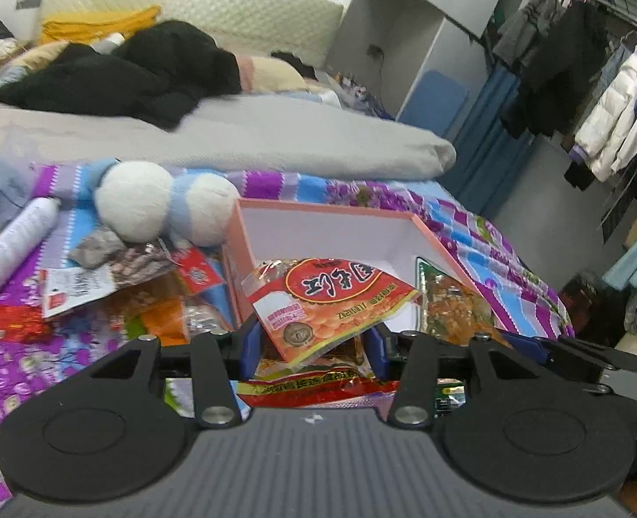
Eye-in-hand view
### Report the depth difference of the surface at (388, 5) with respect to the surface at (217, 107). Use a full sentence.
The distance from the camera to the surface at (388, 5) minus the distance to the surface at (217, 107) comes out to 0.90 m.

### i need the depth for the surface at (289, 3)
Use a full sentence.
From the lens, the surface at (289, 3) is about 1.48 m away.

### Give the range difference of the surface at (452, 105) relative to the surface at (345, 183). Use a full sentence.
From the camera, the surface at (452, 105) is more distant than the surface at (345, 183) by 0.92 m.

